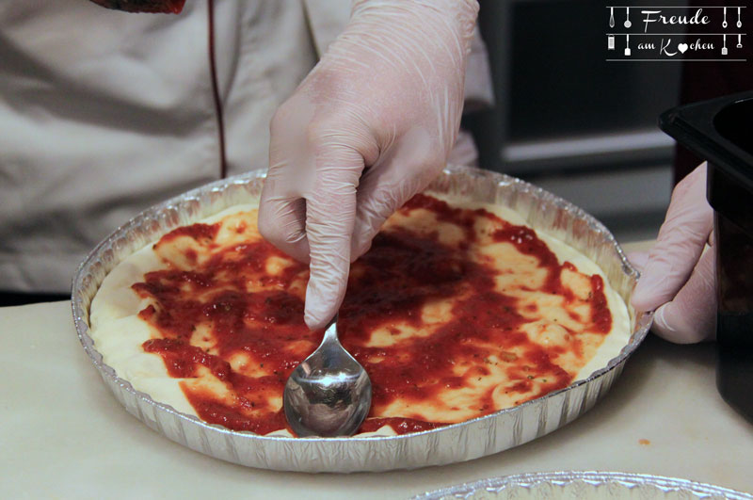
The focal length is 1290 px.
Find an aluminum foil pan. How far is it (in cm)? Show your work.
Pixel: (369, 449)
Endpoints: (87, 346), (647, 331)
Size in pixels = sqrt((647 - 87)^2 + (346 - 331)^2) = 560 px
True size ≈ 26.5 cm
Distance from the camera = focal length * true size / size in pixels = 1290 * 26.5 / 560 = 61.0 cm
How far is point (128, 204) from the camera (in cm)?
82.3
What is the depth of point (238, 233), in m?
0.789
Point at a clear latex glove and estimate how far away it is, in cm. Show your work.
Pixel: (680, 266)
Endpoints: (675, 340), (696, 169)
Size in pixels = sqrt((696 - 675)^2 + (340 - 169)^2) = 172 px
True size ≈ 8.9 cm
Distance from the camera = focal length * true size / size in pixels = 1290 * 8.9 / 172 = 66.8 cm
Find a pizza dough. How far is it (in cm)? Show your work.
Pixel: (395, 319)
Endpoints: (94, 323), (625, 312)
Size in pixels = sqrt((625 - 94)^2 + (323 - 312)^2) = 531 px
True size ≈ 28.8 cm
Distance from the camera = focal length * true size / size in pixels = 1290 * 28.8 / 531 = 70.0 cm
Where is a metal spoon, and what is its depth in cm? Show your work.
Pixel: (328, 391)
Endpoints: (317, 435), (336, 316)
Size in pixels = sqrt((336 - 317)^2 + (435 - 316)^2) = 121 px
True size ≈ 5.7 cm
Distance from the camera = focal length * true size / size in pixels = 1290 * 5.7 / 121 = 60.8 cm
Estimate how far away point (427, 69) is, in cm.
69.5
